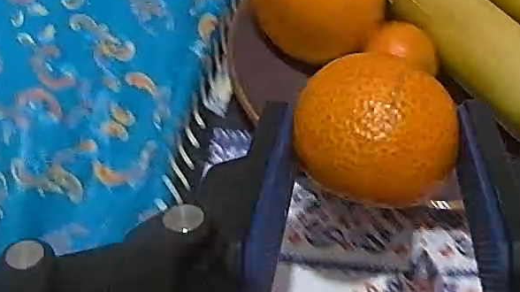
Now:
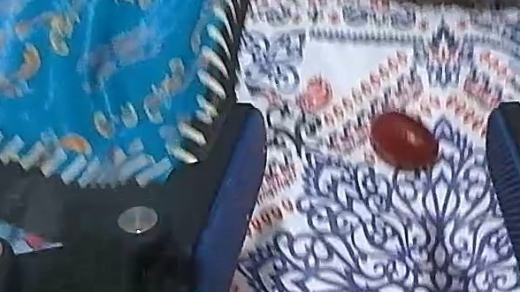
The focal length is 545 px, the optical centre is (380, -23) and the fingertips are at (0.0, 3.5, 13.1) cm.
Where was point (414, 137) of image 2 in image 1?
out of view
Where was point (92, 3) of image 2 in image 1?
[15, 196]
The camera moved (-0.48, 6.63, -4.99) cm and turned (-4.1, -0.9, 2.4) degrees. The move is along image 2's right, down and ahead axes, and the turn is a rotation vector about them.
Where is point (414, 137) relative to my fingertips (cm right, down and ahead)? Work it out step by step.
Same point in image 1: out of view, so can't triangulate
Estimated depth ≈ 20.2 cm
Right of the camera ≈ 1.3 cm
Down from the camera ≈ 6.1 cm
From the fingertips = (right, down, depth) - fingertips = (1.3, 6.1, 20.2) - (0.0, 3.5, 13.1) = (1.3, 2.6, 7.1) cm
Would closing now pinch that exact spot? no
